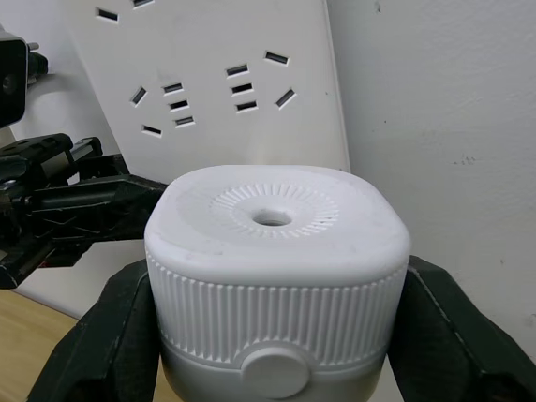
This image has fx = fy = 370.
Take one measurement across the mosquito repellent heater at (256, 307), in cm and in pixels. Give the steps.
Actual span: about 4.9 cm
Edges: (156, 307), (397, 307)
Span in pixels = 397 - 156 = 241 px
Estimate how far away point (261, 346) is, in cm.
6.8
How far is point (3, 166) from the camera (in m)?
0.154
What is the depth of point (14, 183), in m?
0.152
